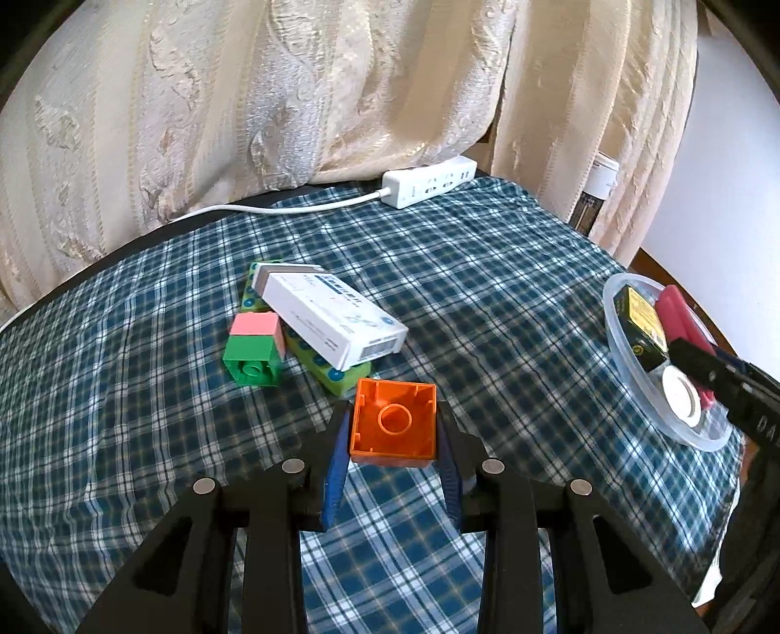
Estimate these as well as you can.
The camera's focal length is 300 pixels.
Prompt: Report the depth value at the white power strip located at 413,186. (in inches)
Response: 13.7 in

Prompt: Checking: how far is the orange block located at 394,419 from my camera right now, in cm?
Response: 11.4 cm

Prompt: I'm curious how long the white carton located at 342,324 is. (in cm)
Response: 9.2 cm

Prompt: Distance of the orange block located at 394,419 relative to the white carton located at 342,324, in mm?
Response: 75 mm

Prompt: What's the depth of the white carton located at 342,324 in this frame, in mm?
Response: 171 mm

